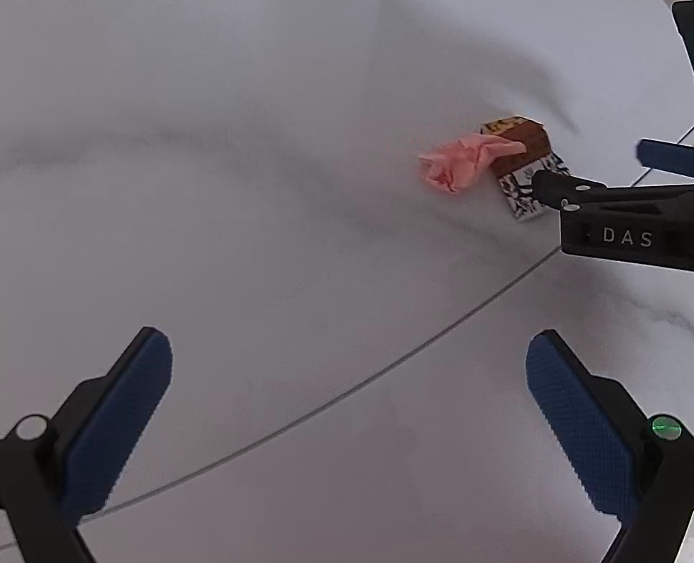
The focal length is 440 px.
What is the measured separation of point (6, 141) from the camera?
0.745 feet

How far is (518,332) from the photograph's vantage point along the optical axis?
0.747ft

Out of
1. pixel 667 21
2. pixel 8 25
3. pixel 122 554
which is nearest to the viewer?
pixel 122 554

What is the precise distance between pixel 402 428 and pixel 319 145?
0.533 ft

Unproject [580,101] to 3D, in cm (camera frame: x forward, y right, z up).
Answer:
(28.4, 18.1, 13.2)

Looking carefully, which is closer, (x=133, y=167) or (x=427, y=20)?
(x=133, y=167)

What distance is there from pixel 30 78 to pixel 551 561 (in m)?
0.47

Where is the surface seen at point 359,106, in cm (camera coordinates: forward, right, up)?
(25.9, 0.8, 10.9)

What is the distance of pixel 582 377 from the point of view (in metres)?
0.09

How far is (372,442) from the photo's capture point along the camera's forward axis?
205mm

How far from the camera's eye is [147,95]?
247 mm

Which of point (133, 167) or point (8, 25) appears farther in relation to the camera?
point (8, 25)

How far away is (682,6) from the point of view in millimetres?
101

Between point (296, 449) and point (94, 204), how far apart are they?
0.570 ft

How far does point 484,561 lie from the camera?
0.626 ft

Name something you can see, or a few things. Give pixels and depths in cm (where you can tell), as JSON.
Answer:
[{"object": "pink paper", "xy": [456, 171], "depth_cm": 23.2}, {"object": "wrapper", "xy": [528, 174]}]

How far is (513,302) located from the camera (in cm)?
23.2

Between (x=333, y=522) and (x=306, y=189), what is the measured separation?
176mm
